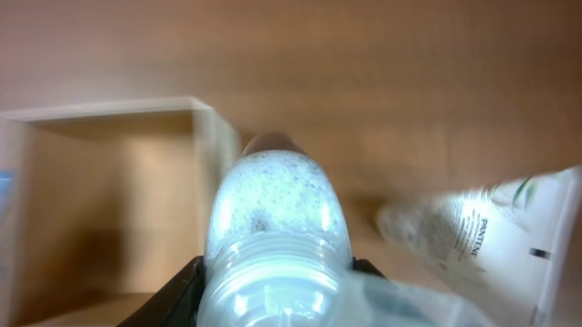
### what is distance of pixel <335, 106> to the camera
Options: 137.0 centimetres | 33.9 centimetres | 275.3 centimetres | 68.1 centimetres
33.9 centimetres

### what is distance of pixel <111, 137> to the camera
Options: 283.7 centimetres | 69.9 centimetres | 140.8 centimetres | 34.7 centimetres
34.7 centimetres

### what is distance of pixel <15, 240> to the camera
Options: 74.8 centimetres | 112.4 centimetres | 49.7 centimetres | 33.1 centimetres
33.1 centimetres

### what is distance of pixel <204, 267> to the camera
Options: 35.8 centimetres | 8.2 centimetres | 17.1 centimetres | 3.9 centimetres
8.2 centimetres

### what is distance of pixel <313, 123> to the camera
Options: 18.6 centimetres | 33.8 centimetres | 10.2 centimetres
33.8 centimetres

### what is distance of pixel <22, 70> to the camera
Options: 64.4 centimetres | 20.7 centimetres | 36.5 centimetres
36.5 centimetres

